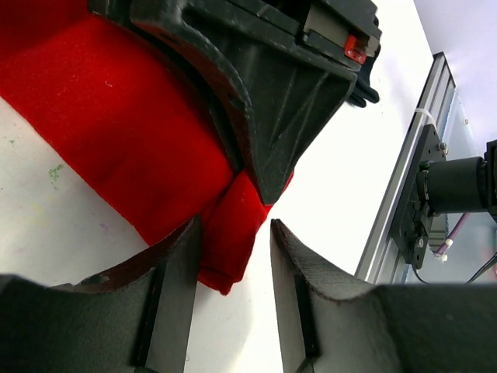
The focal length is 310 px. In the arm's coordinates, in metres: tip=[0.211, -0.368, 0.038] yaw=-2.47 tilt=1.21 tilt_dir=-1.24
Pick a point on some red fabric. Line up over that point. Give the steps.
Red fabric: pixel (99, 97)
Where the gripper would land: (234, 224)
Gap right in the image ≈ -0.063 m
Gap up in the image ≈ 0.053 m
Image right, in the arm's axes = (cos(yaw), sin(yaw)) = (cos(-2.47), sin(-2.47)) = (-0.783, -0.622)
Image up, in the arm's axes = (-sin(yaw), cos(yaw)) = (0.622, -0.783)
Move = gap right · image right + gap up · image up = -0.063 · (-0.783, -0.622) + 0.053 · (0.622, -0.783) = (0.082, -0.002) m
Goal = tip + move = (0.211, -0.368) + (0.082, -0.002) = (0.293, -0.370) m
Distance to move = √(0.082² + (-0.002)²) = 0.082 m
Lined up before the move (within 0.02 m)? 0.082 ≥ 0.02, so no
